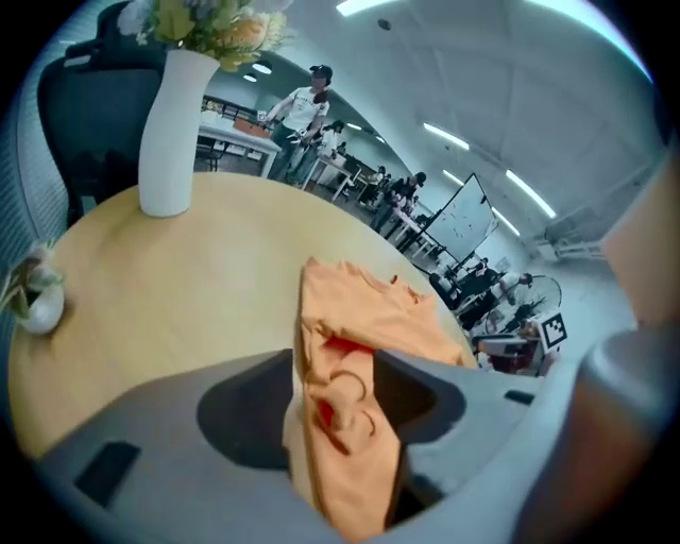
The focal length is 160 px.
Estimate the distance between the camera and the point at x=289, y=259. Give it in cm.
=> The camera is 27.7 centimeters from the point at x=289, y=259.
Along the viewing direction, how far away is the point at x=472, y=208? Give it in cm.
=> Maybe 152.0 centimeters.
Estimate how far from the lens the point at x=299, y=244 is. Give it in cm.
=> 32.3 centimeters, roughly.
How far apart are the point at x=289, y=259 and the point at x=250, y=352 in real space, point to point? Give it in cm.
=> Roughly 17.0 centimeters.
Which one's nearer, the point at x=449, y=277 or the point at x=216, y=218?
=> The point at x=216, y=218, I think.
